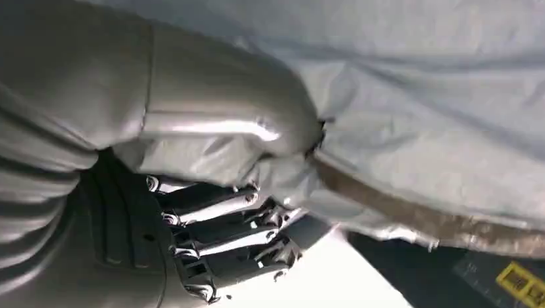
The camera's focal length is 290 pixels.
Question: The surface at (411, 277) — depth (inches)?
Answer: The camera is 12.6 in from the surface at (411, 277).

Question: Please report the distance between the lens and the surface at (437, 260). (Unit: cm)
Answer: Looks like 31.6 cm.

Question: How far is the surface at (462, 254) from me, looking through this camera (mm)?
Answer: About 306 mm from the camera.

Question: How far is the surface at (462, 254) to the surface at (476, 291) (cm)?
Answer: Roughly 3.6 cm.

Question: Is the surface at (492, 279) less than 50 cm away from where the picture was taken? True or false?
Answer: True

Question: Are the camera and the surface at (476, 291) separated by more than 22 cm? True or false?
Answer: True

